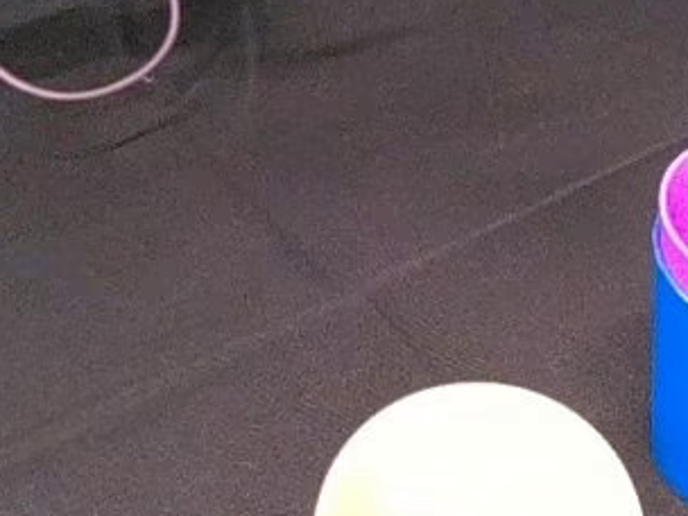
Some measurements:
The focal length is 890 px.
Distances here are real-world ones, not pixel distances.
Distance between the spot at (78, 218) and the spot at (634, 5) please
roughly 294 mm

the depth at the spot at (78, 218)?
roughly 369 mm

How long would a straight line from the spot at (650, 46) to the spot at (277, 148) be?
roughly 187 mm

